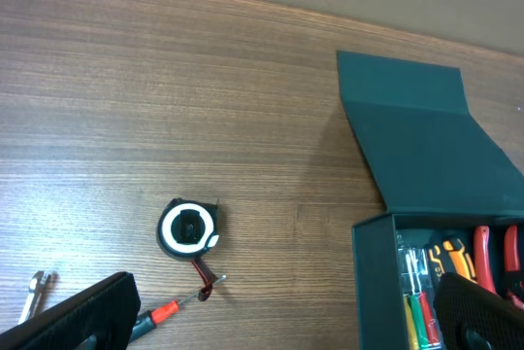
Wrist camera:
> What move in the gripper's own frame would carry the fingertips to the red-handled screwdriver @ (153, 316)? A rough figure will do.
Move the gripper 12 centimeters to the left, 16 centimeters down and 12 centimeters forward.
